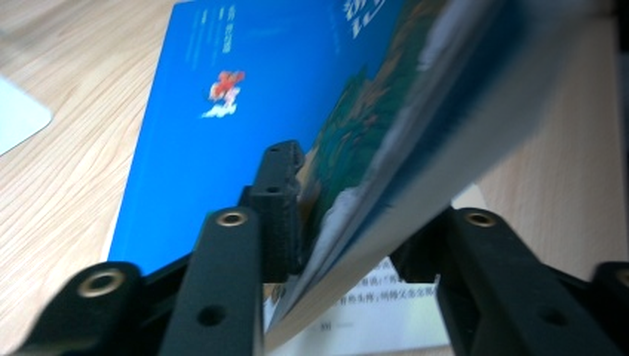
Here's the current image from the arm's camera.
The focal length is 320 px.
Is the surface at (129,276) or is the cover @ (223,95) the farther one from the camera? The cover @ (223,95).
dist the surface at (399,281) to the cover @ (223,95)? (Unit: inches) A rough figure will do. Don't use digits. Five inches.
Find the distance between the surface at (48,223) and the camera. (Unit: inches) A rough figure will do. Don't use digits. Seven inches.
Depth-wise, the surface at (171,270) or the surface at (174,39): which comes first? The surface at (171,270).
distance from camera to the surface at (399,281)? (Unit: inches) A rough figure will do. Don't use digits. Six inches.
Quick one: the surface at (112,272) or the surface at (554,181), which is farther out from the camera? The surface at (554,181).
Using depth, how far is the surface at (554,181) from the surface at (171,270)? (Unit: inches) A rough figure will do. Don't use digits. Eight inches.
